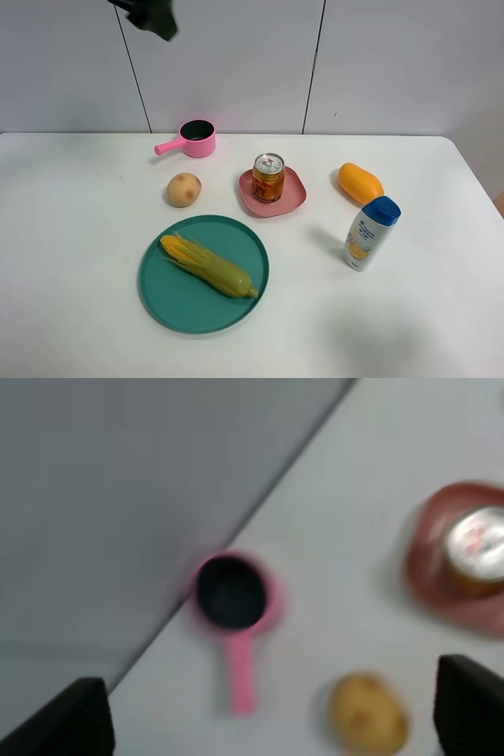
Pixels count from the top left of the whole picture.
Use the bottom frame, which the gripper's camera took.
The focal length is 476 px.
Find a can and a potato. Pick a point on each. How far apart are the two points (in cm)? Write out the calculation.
Can: pixel (476, 547), depth ≈ 41.0 cm
Potato: pixel (368, 713), depth ≈ 40.0 cm
Gap across the image ≈ 16.7 cm
Depth gap = 41.0 − 40.0 = 1.0 cm
Total distance = √(gap across the image² + depth gap²) = √(16.7² + 1.0²) = 16.7 cm
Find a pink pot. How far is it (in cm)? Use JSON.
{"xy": [233, 606], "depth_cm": 47.1}
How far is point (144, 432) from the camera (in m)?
0.354
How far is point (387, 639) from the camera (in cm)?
46.1
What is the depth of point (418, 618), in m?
0.457
